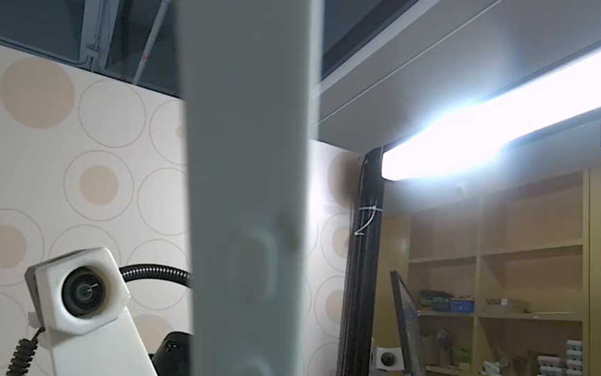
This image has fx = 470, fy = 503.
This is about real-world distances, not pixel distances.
The Euclidean distance from the spot at pixel (159,245) to the spot at pixel (434,14) measures 199.1 centimetres.
The spot at pixel (314,306) is at a depth of 82.5 centimetres.
A straight line from the spot at pixel (225,212) to the spot at pixel (205,224) would be 0.2 centimetres long.
The camera is separated from the spot at pixel (205,224) by 4.6 centimetres.
Of the spot at pixel (76,366) and the spot at pixel (65,147), the more distant from the viewpoint is the spot at pixel (65,147).
